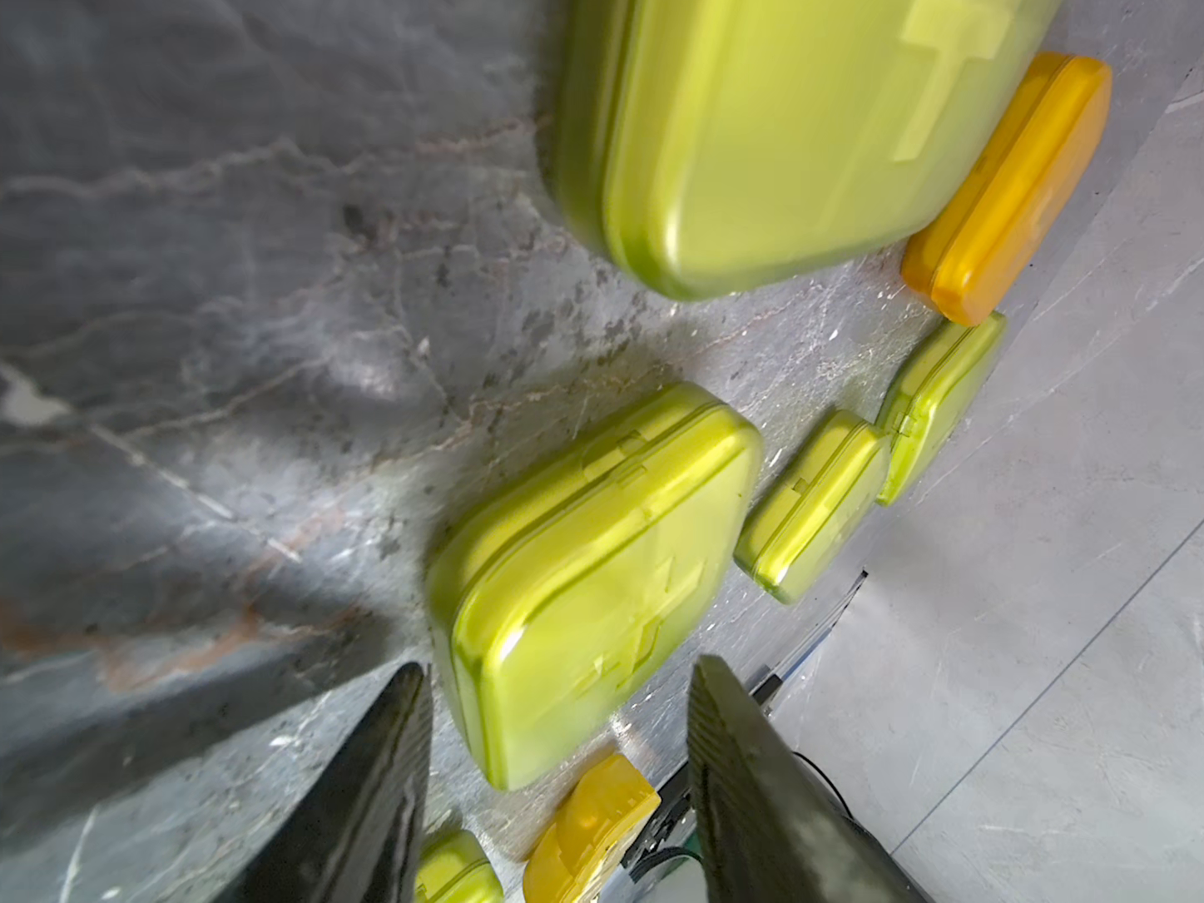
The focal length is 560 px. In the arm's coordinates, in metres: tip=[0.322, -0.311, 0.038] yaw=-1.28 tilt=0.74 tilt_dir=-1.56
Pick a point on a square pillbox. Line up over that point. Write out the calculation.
Square pillbox: pixel (593, 578)
Where the gripper would land: (549, 684)
Error right in the picture ≈ 0.010 m
Error up in the picture ≈ 0.019 m
Picture right, in the arm's axes = (cos(yaw), sin(yaw)) = (cos(-1.28), sin(-1.28)) = (0.287, -0.958)
Picture up, in the arm's axes = (-sin(yaw), cos(yaw)) = (0.958, 0.287)
Move = error right × picture right + error up × picture up = 0.010 × (0.287, -0.958) + 0.019 × (0.958, 0.287) = (0.021, -0.004) m
Goal = tip + move = (0.322, -0.311) + (0.021, -0.004) = (0.343, -0.315) m
Distance to move = √(0.021² + (-0.004)²) = 0.021 m
Lined up before the move (within 0.02 m)? 0.021 ≥ 0.02, so no
